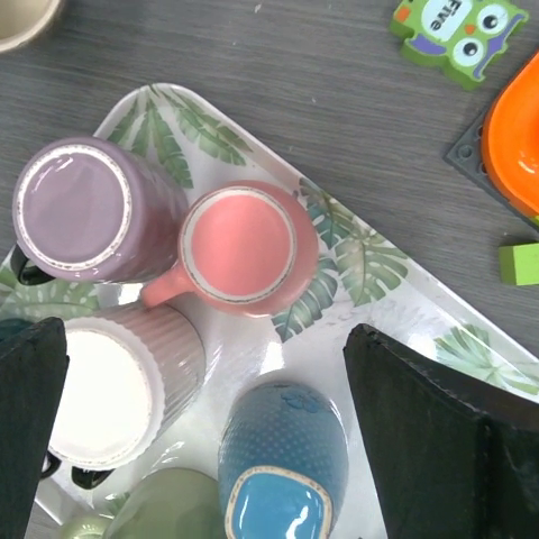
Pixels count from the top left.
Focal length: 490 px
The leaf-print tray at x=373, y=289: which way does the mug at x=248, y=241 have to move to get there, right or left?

Right.

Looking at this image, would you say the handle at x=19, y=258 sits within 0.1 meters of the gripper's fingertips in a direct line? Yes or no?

No.

